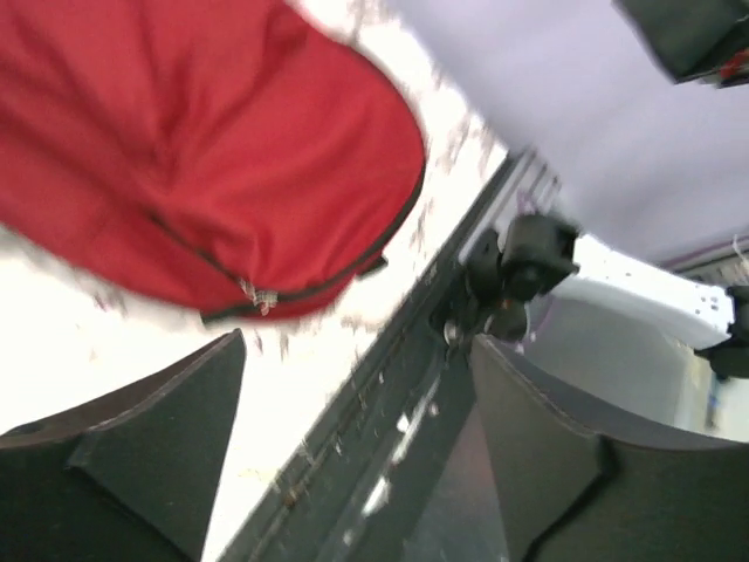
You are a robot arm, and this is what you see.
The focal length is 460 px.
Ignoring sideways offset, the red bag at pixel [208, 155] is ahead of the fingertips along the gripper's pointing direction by 23.6 centimetres.
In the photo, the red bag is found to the left of the gripper.
